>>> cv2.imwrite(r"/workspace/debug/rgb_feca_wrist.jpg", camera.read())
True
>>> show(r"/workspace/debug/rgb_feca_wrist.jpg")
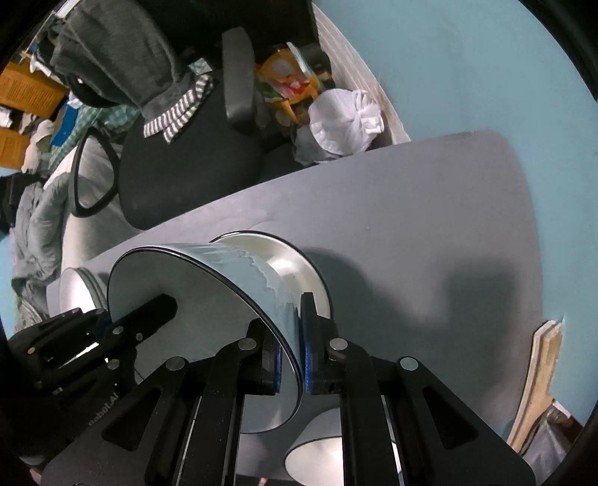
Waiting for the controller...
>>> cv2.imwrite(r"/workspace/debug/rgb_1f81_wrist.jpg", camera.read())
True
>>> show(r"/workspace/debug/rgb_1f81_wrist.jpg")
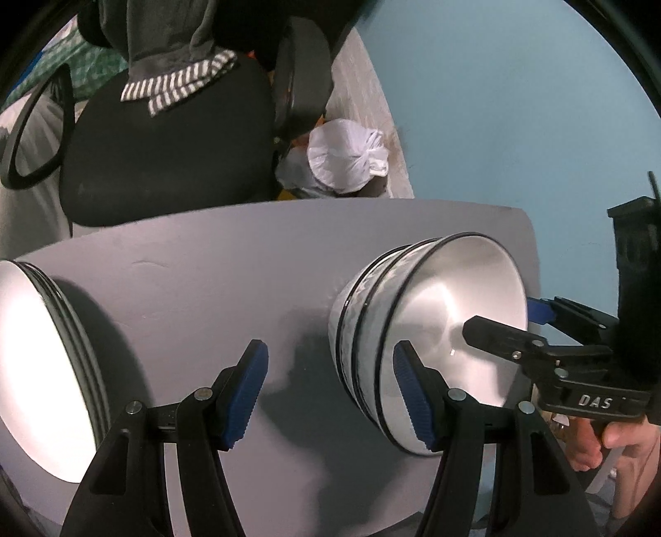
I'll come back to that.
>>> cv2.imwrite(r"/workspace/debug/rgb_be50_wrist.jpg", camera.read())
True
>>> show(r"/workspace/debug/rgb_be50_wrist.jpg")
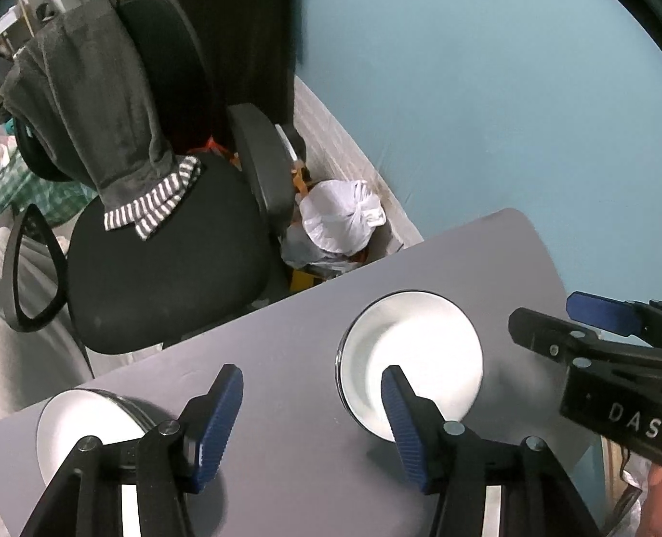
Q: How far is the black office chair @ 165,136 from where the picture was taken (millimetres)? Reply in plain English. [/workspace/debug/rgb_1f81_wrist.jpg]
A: Somewhere near 324 mm.
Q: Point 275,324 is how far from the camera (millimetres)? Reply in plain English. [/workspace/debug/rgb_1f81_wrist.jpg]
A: 166 mm.
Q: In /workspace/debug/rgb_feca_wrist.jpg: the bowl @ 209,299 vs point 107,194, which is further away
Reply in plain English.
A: I think point 107,194.
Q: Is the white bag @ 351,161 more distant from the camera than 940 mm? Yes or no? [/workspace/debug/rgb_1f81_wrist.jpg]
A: no
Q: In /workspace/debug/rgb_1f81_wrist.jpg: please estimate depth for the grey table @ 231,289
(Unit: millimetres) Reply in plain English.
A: Its depth is about 158 mm.
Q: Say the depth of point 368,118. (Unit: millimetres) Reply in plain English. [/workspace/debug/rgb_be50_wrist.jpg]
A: Point 368,118 sits about 613 mm away.
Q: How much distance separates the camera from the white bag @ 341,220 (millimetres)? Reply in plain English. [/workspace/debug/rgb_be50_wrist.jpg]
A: I'd say 694 mm.
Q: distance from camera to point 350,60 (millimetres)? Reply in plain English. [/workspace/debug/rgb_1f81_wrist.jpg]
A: It's 606 mm away.
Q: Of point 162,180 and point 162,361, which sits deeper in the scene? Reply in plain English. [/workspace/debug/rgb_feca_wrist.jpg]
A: Point 162,180 is further away.
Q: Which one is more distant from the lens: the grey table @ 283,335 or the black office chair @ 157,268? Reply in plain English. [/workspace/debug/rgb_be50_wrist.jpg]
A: It's the black office chair.
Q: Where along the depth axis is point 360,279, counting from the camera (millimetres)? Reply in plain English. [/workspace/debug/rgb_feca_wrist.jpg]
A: Point 360,279 sits about 182 mm away.
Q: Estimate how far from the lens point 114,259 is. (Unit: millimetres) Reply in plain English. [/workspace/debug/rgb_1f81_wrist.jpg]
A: Somewhere near 130 mm.
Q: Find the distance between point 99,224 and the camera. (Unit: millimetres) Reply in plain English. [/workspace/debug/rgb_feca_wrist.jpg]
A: Somewhere near 746 mm.
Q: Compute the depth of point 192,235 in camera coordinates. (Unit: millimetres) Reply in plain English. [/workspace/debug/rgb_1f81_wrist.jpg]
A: 150 mm, roughly.
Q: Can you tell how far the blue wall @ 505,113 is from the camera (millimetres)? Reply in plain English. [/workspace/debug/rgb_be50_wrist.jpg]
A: Estimated at 309 mm.
